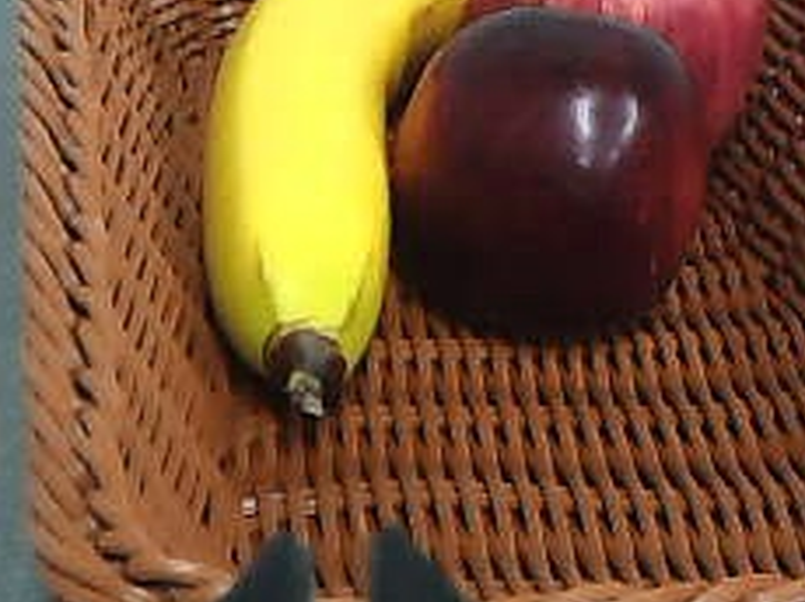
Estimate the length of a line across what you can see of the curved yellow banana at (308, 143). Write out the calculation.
Real size ≈ 3.8 cm
Opposite edges: (213, 115), (387, 166)
Size in pixels = √((387 − 213)² + (166 − 115)²) = 181 px
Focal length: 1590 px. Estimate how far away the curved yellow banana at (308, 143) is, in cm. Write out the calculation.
Distance from the camera = focal length × real size ÷ size in pixels = 1590 × 3.8 ÷ 181 = 33.4 cm
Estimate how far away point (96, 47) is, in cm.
32.3
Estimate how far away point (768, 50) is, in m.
0.380
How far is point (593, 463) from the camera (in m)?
0.298
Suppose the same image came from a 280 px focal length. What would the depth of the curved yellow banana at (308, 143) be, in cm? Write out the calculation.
Distance from the camera = focal length × real size ÷ size in pixels = 280 × 3.8 ÷ 181 = 5.9 cm
